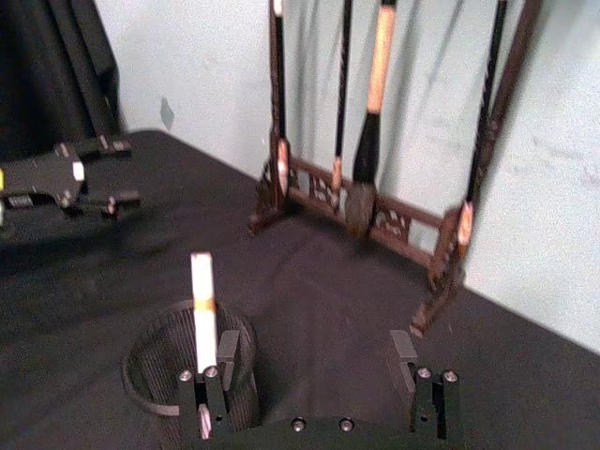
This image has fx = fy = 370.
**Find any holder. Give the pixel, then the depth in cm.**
<155, 376>, 27.1 centimetres

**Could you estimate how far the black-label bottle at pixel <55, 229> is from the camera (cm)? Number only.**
Not visible.

